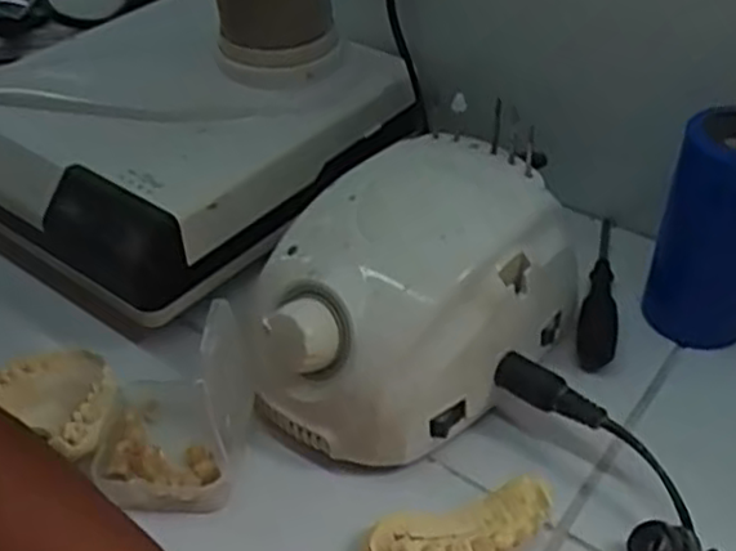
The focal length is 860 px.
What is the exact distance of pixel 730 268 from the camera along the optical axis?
1.255ft

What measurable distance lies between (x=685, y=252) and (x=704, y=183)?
0.04 m

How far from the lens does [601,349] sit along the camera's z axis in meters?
0.40

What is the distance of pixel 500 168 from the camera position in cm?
37.2

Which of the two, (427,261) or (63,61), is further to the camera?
(63,61)

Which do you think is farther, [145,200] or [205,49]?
[205,49]

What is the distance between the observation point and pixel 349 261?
1.104 feet

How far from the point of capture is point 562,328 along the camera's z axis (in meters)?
0.40

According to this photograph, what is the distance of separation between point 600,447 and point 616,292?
9.3cm

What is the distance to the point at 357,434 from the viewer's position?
1.103 ft

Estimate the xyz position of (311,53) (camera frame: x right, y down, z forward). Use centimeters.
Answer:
(-2.8, -10.9, 42.2)

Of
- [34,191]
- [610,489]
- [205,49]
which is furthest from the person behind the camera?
[205,49]

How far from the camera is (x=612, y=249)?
0.45 m

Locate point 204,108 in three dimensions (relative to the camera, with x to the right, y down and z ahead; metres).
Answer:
(-0.079, -0.081, 0.412)

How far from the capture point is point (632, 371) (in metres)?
0.39

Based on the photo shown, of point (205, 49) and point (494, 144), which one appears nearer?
point (494, 144)

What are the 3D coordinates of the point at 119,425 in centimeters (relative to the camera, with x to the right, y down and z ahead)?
(-10.1, 6.1, 34.6)

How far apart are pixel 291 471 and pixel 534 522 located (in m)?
0.10

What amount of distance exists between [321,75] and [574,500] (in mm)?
232

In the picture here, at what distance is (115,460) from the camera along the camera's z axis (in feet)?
1.12

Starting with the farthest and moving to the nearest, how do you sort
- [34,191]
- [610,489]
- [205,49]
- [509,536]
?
[205,49] → [34,191] → [610,489] → [509,536]

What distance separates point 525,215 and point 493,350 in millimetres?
57

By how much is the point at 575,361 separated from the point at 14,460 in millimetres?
242
